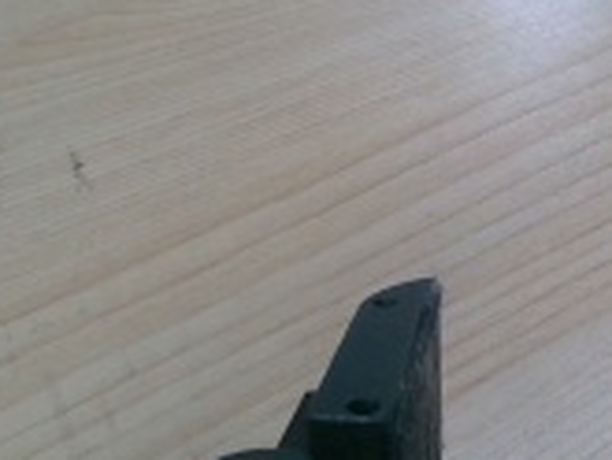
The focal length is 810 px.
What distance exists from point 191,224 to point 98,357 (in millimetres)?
41

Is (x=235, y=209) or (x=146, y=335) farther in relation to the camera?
(x=235, y=209)

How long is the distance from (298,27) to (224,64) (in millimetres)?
26

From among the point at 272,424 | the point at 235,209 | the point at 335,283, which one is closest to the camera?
the point at 272,424

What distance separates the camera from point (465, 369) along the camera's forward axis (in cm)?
17.1

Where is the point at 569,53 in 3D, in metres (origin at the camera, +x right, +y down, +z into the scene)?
(0.077, -0.052, 0.231)

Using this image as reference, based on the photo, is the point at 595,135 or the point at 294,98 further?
the point at 294,98

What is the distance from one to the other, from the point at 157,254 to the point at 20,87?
84 millimetres

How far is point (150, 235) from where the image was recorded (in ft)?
0.704

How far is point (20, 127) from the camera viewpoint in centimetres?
25.0

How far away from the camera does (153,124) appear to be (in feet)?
0.793

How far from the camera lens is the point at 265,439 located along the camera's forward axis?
0.170 m

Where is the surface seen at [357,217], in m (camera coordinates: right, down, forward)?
(0.013, -0.003, 0.205)

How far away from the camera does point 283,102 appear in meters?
0.239

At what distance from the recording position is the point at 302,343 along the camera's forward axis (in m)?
0.184

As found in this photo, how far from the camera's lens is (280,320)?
0.190 metres

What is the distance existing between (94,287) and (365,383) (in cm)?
13.6

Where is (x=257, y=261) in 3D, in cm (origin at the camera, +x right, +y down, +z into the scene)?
(-1.1, 0.8, 20.2)

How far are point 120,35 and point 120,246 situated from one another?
0.087 metres

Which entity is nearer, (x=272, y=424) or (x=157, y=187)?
(x=272, y=424)

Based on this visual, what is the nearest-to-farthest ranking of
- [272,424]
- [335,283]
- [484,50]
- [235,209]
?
1. [272,424]
2. [335,283]
3. [235,209]
4. [484,50]

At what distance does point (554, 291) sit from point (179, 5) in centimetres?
16.0

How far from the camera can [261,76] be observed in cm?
24.8
